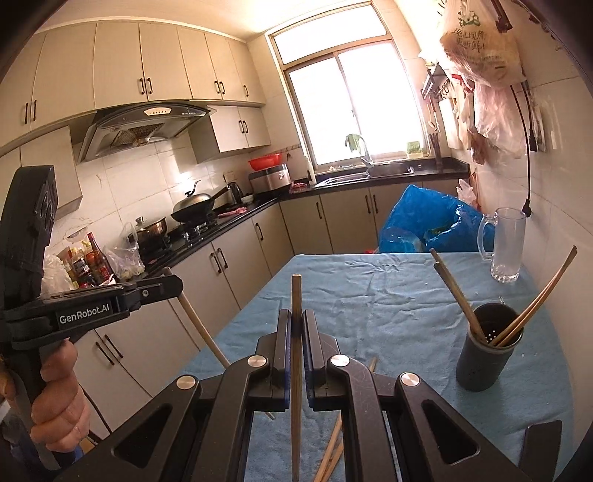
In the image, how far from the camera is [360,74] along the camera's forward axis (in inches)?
58.72

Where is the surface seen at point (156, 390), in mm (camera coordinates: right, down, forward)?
(-670, 660, 830)

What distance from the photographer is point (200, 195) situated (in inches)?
53.61

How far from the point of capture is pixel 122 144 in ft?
3.489

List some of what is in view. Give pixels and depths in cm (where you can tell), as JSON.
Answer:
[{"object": "brown chopstick", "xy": [296, 297]}, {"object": "glass mug", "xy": [506, 246]}, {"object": "dark utensil holder", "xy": [486, 352]}, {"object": "range hood", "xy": [143, 125], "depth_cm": 93.2}, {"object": "wok", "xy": [194, 209], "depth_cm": 132.0}]

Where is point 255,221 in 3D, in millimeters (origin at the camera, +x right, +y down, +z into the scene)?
(-255, -240, 1537)

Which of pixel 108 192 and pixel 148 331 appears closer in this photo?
pixel 148 331

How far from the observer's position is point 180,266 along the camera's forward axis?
3.403ft

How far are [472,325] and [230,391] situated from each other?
0.265 m

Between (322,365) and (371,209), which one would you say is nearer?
(322,365)

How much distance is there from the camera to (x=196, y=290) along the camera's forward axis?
43.84 inches

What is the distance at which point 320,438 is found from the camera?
223mm

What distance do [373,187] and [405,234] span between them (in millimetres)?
741

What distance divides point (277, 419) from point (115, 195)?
155.4cm

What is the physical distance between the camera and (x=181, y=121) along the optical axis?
1180 mm

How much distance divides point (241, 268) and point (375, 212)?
97.5 centimetres

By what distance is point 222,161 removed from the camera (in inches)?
76.88
